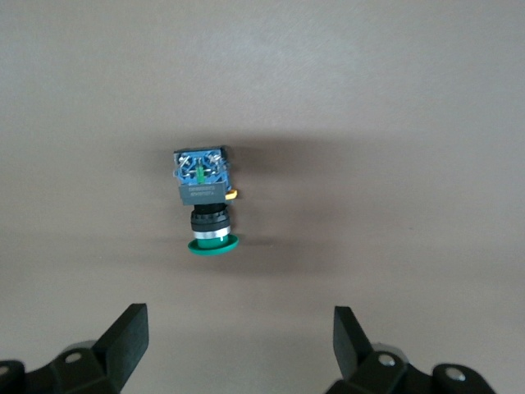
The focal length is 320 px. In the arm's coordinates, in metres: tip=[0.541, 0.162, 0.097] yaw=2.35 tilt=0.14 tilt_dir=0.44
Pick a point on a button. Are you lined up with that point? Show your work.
Button: pixel (206, 208)
Spot straight below the gripper: (256, 239)
Gap right in the image ≈ -0.034 m
Gap up in the image ≈ 0.034 m
Image right, in the arm's axes = (cos(yaw), sin(yaw)) = (cos(2.35), sin(2.35)) = (-0.703, 0.711)
Image up, in the arm's axes = (-sin(yaw), cos(yaw)) = (-0.711, -0.703)
Move = gap right × image right + gap up × image up = -0.034 × (-0.703, 0.711) + 0.034 × (-0.711, -0.703) = (0.000, -0.048) m
New position = tip + move = (0.541, 0.162) + (0.000, -0.048) = (0.541, 0.114) m
Length of the move = √(0.000² + (-0.048)²) = 0.048 m
Lined up (within 0.02 m)? 0.048 ≥ 0.02, so no
